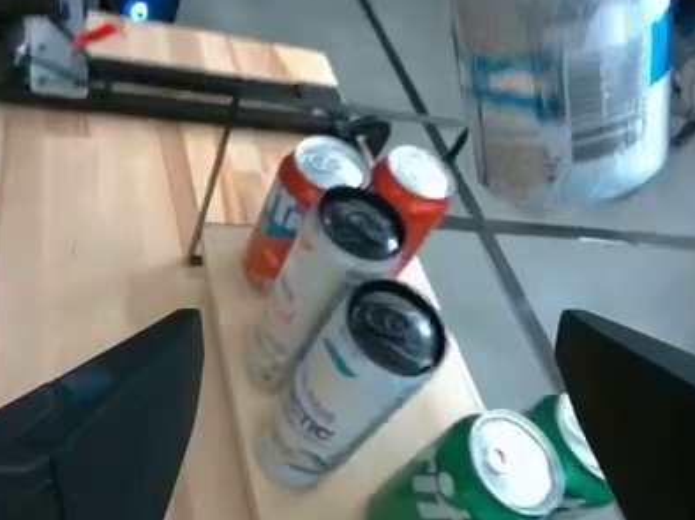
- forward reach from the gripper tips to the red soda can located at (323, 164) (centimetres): 28.7
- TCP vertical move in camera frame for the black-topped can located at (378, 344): down
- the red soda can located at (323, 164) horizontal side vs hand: left
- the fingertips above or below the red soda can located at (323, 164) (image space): below
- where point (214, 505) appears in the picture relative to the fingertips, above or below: below
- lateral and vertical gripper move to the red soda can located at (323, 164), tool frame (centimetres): left by 2.3, then down by 3.1
